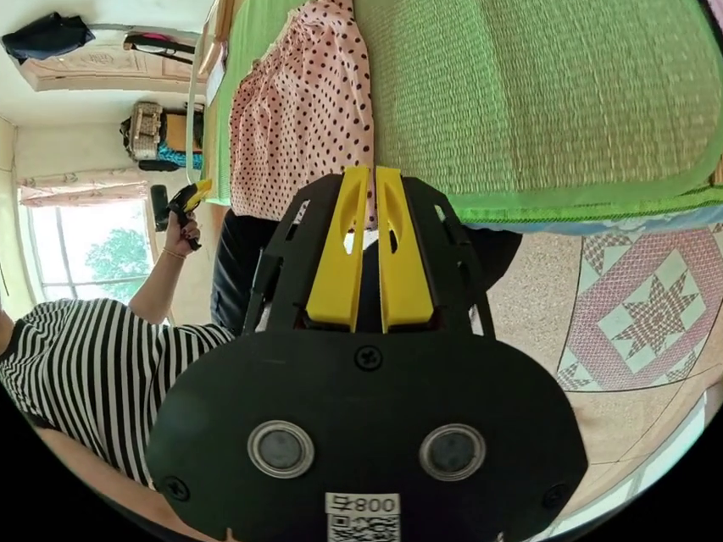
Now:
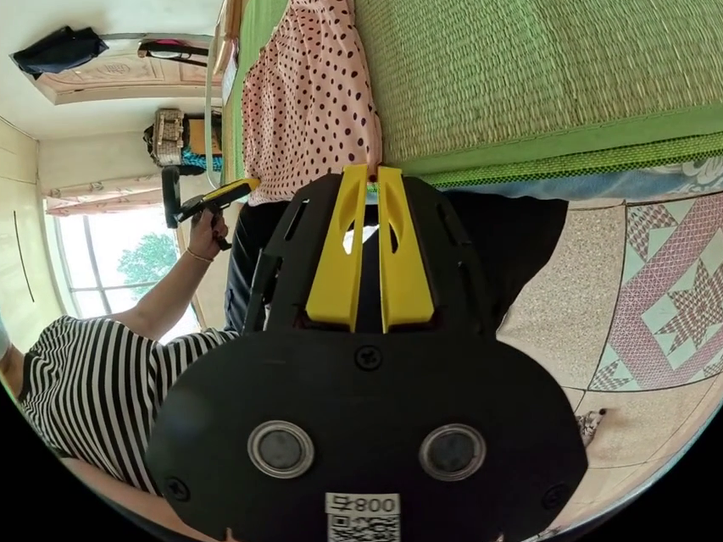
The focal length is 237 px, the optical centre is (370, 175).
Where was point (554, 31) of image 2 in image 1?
[514, 118]
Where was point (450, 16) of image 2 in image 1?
[438, 85]
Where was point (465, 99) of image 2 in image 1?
[442, 158]
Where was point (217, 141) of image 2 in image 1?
[196, 138]
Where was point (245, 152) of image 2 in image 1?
[233, 156]
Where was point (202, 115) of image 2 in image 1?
[181, 111]
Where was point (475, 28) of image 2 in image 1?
[456, 101]
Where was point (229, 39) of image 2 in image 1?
[218, 41]
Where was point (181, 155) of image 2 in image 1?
[157, 150]
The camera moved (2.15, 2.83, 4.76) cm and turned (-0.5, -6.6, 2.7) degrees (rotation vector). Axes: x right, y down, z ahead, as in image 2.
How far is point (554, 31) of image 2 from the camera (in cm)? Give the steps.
In image 1: (514, 118)
Lens distortion: too large to triangulate
Depth ≈ 8.9 cm
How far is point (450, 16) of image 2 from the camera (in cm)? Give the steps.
In image 1: (438, 85)
Lens distortion: too large to triangulate
Depth ≈ 14.1 cm
